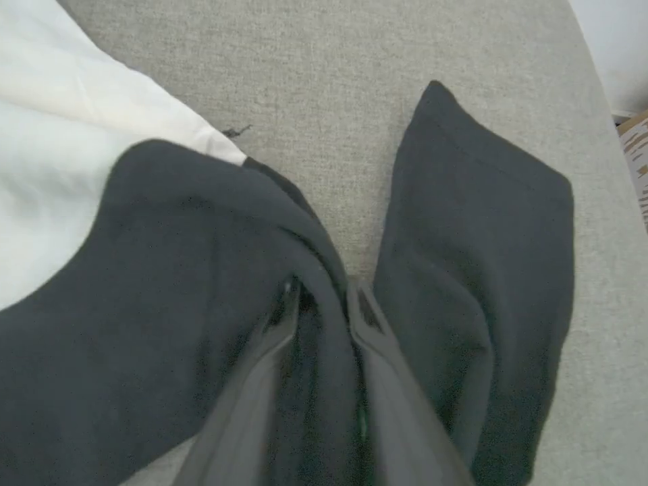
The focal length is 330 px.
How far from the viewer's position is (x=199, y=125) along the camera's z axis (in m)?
0.142

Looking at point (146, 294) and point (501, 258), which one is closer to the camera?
point (146, 294)

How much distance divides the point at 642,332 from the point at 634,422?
0.168 ft

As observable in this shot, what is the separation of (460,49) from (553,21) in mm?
118

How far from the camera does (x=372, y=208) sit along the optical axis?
15.9 cm

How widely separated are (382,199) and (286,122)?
6.0cm

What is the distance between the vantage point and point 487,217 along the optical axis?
0.170 m

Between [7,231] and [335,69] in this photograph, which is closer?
[7,231]

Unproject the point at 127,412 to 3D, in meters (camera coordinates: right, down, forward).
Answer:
(-0.062, 0.053, 0.103)

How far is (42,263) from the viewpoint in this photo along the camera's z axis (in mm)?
110

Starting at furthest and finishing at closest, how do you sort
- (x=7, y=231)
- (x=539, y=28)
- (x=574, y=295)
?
(x=539, y=28)
(x=574, y=295)
(x=7, y=231)

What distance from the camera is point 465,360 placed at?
13.0 cm

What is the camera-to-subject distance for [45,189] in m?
0.112

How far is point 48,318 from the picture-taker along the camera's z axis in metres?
0.104

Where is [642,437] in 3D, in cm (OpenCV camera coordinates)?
(16.8, 10.3, 16.7)

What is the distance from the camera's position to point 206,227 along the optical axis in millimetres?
121

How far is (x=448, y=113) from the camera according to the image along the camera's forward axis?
18.2 centimetres

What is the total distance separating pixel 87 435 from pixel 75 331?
32 mm

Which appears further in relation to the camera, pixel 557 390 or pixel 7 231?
pixel 557 390

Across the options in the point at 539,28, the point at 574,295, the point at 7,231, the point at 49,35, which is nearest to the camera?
the point at 7,231

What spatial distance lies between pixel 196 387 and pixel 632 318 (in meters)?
0.234

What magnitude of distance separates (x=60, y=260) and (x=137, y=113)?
0.208ft

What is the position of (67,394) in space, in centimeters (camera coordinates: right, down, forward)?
(-7.8, 4.6, 9.8)
